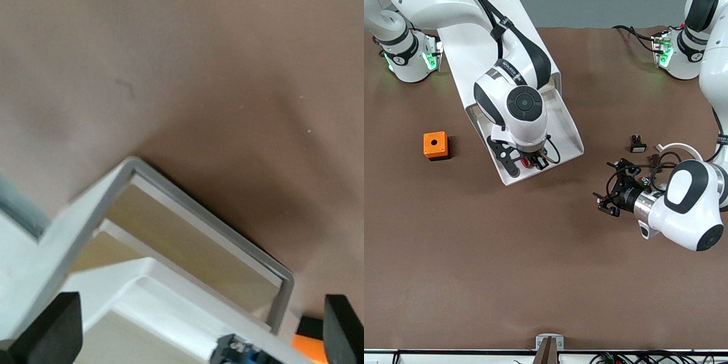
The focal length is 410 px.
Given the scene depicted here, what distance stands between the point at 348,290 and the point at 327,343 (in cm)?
41.7

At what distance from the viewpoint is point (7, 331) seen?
1.314 feet

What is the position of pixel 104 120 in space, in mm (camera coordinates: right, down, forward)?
(-86, -70, 472)

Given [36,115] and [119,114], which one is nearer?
[119,114]

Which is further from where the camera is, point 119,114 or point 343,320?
point 119,114

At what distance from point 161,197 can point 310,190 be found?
7.27 inches

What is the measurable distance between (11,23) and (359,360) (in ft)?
1.38

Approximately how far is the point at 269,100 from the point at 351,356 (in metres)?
0.23

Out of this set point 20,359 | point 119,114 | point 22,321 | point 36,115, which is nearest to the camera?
point 20,359

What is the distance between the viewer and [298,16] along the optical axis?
0.24 m

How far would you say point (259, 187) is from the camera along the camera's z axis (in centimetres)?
42.4

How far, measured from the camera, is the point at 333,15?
0.23 meters

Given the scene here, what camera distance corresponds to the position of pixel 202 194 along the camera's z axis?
0.50 meters

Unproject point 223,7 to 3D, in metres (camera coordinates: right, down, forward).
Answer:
(0.028, -0.118, 0.270)

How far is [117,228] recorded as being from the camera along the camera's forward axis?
0.45 meters

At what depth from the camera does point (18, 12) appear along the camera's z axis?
15.31 inches

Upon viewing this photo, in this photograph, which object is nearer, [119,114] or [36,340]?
[36,340]

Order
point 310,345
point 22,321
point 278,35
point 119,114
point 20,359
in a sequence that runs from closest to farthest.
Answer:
1. point 20,359
2. point 278,35
3. point 22,321
4. point 119,114
5. point 310,345

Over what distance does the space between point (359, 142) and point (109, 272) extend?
0.21 m

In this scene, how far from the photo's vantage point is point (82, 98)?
0.46 meters

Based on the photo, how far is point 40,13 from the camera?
1.226 feet

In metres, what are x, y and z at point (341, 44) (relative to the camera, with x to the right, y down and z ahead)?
(0.101, -0.087, 0.246)

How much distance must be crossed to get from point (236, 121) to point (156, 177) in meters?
0.16
